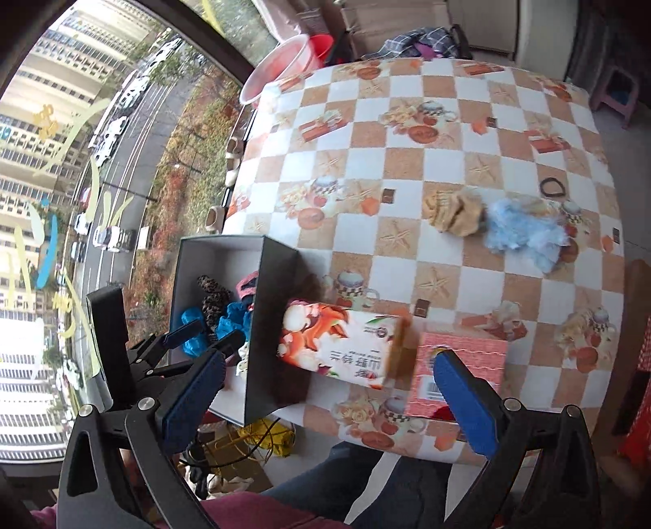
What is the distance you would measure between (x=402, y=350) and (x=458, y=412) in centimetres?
26.6

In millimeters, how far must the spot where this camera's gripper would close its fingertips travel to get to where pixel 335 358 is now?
185

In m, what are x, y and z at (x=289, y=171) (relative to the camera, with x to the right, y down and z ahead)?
(-0.074, -0.205, 0.445)

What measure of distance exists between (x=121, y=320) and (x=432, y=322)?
350 millimetres

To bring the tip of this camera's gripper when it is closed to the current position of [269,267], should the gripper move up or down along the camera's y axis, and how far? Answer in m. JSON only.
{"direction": "up", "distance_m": 0.051}

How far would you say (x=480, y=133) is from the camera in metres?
0.31

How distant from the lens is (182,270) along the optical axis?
0.41 metres

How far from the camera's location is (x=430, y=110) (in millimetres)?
348

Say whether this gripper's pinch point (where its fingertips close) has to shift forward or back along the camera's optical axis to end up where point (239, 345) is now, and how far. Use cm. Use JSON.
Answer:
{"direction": "forward", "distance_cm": 9.9}

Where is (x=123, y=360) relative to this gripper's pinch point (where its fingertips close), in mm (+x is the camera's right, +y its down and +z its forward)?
(-152, 24, 2)

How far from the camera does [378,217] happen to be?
0.37 metres

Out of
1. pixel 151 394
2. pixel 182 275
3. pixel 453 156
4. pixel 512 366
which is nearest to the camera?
pixel 151 394

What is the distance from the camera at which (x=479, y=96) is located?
30.9 centimetres

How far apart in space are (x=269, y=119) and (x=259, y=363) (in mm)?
513

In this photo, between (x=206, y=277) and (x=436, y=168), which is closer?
(x=436, y=168)

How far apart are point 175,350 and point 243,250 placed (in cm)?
23.8

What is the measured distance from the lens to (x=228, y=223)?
0.49 metres

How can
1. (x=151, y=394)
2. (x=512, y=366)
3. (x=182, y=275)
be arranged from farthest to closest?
(x=182, y=275) → (x=512, y=366) → (x=151, y=394)

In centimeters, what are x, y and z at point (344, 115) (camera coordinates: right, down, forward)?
(3.1, -31.4, 41.2)

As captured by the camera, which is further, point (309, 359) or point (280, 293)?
point (280, 293)

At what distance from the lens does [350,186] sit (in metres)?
0.39

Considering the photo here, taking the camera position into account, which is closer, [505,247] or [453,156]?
[505,247]

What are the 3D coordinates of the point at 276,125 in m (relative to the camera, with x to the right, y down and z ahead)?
(-0.115, -0.337, 0.474)

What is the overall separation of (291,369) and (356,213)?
0.28m

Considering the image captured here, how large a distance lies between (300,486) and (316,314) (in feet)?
1.18

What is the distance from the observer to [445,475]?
336 mm

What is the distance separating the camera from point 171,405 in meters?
0.06
